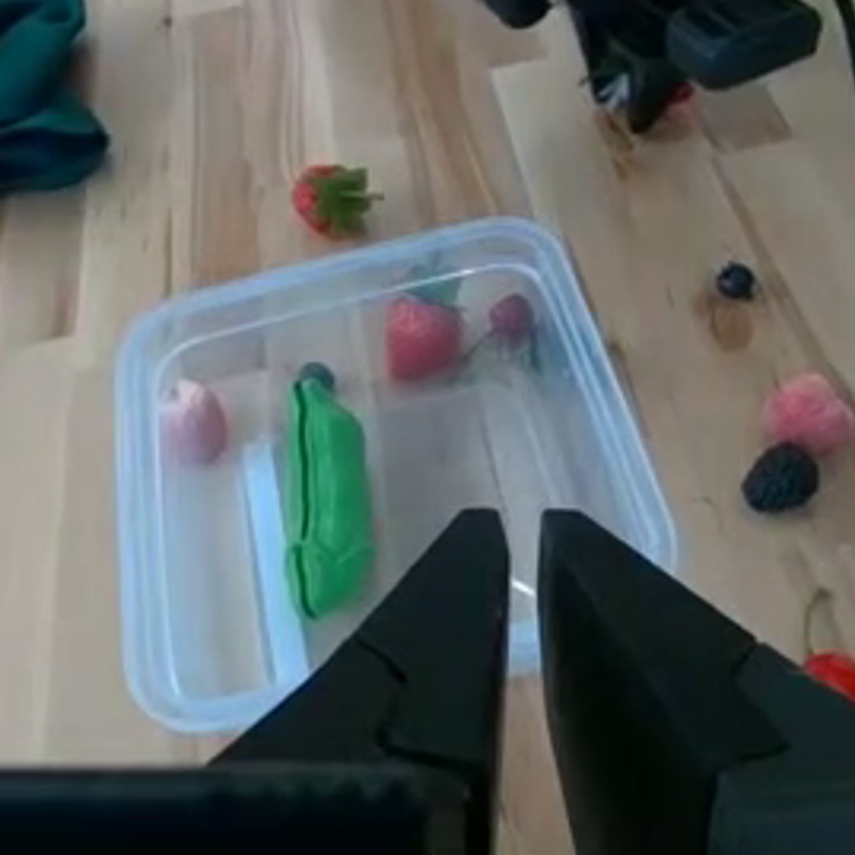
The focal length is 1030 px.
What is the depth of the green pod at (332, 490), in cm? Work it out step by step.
Actual size ≈ 3.2 cm
Edge pixels: (285, 493), (368, 489)
Apparent size = √((368 − 285)² + (493 − 489)²) = 83 px
Distance = focal length × actual size / apparent size = 1030 × 3.2 / 83 = 39.7 cm
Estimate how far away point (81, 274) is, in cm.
52.2
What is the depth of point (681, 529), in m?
0.388
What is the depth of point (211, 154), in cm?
56.7
